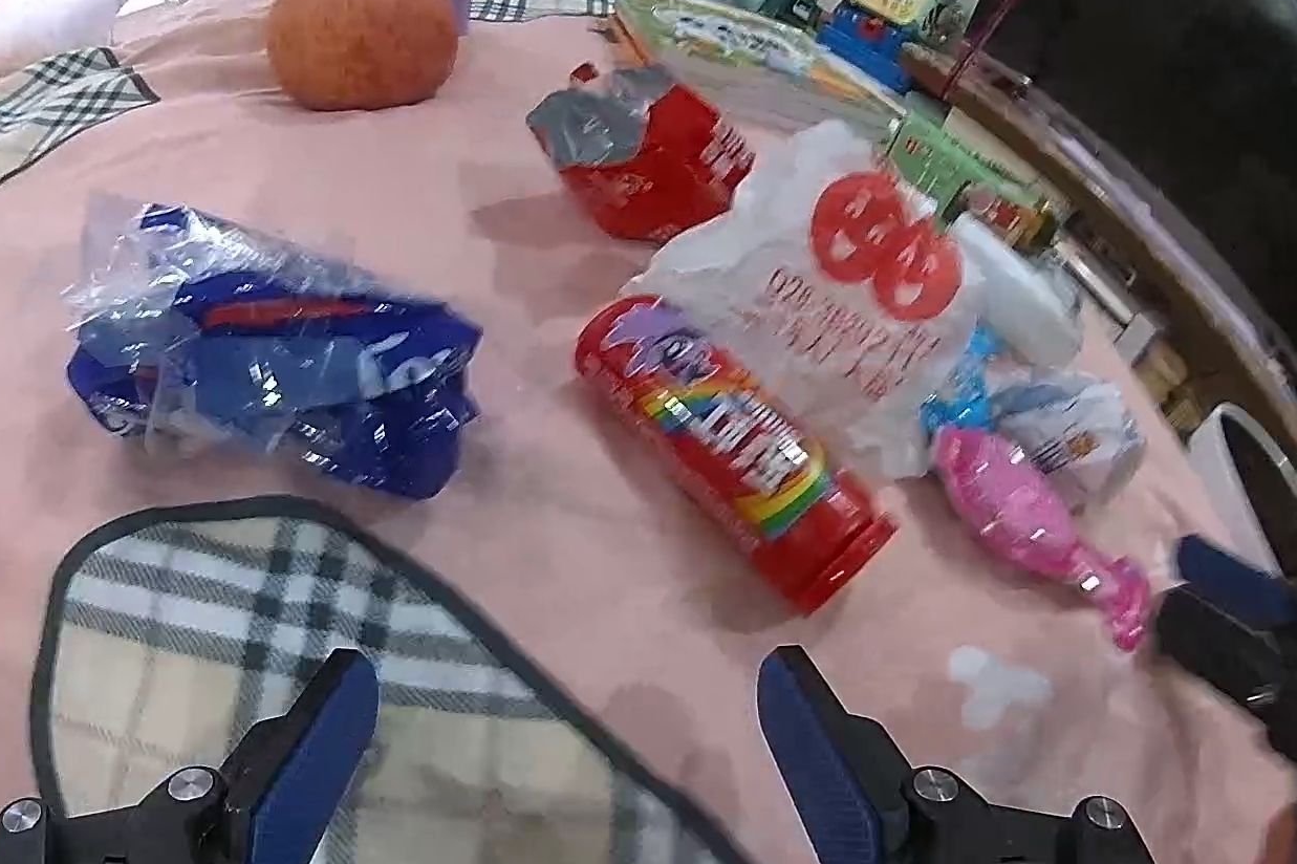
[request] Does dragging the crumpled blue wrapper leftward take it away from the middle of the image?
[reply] yes
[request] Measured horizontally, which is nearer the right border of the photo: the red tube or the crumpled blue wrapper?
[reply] the red tube
